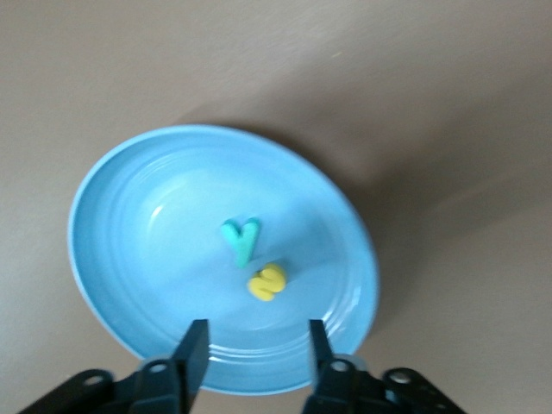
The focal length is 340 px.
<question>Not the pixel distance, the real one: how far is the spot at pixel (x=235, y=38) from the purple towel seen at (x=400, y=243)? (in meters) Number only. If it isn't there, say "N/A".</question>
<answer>N/A</answer>
<question>How far into the scene is the blue plate seen at (x=147, y=259), counting from the camera? (in meters) Number only. If it isn't there, say "N/A".</question>
<answer>0.232</answer>
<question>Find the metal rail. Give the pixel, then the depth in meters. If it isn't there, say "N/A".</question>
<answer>N/A</answer>
<question>Does the spot at pixel (x=347, y=392) or the spot at pixel (x=431, y=47) sit farther from the camera?</question>
<answer>spot at pixel (x=431, y=47)</answer>
